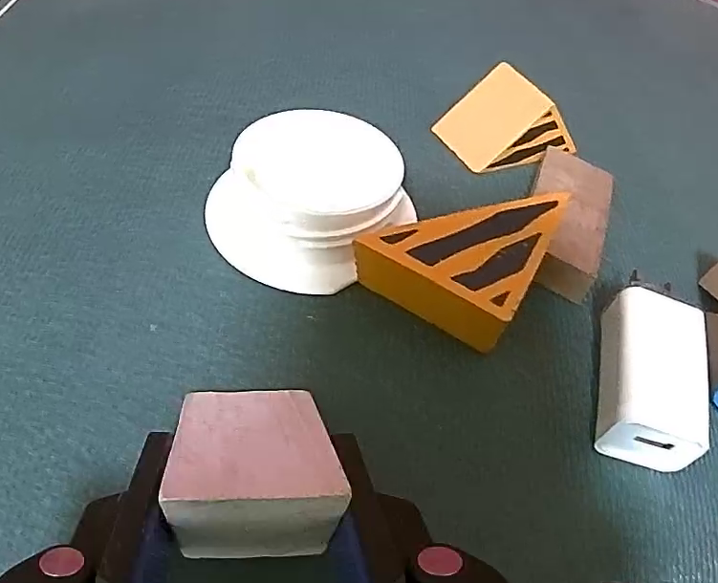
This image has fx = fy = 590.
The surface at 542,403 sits 5.9 inches from the camera.
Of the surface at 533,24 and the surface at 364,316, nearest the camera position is the surface at 364,316.
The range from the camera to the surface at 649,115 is 10.8 inches.
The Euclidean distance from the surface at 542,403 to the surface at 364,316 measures 2.1 inches.
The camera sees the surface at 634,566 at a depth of 4.9 inches.
